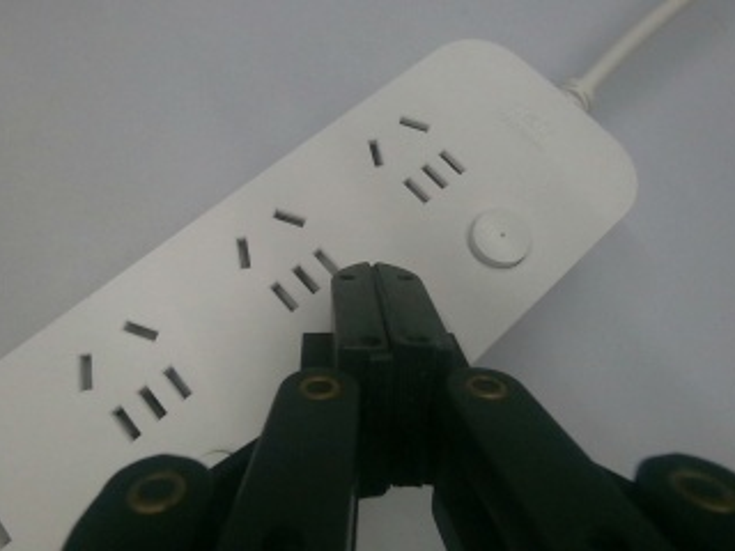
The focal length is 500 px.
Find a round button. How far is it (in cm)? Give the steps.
Position in the image: (501, 239)
Edge pixels: (469, 238), (531, 238)
Size in the image = 531 - 469 = 62 px
Physical size ≈ 1.5 cm
Depth = focal length * physical size / size in the image = 500 * 1.5 / 62 = 12.1 cm
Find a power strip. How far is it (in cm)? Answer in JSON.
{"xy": [465, 182], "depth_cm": 12.4}
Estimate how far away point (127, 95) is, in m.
0.17
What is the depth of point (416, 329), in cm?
7.4
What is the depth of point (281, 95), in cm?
16.9
